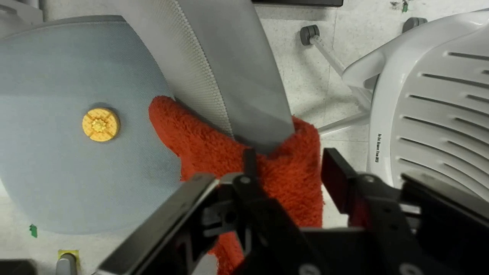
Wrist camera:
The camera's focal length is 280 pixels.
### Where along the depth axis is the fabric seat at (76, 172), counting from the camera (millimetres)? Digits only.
627

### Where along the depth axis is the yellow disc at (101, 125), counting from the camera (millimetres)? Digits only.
593

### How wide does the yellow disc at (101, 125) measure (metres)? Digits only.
0.075

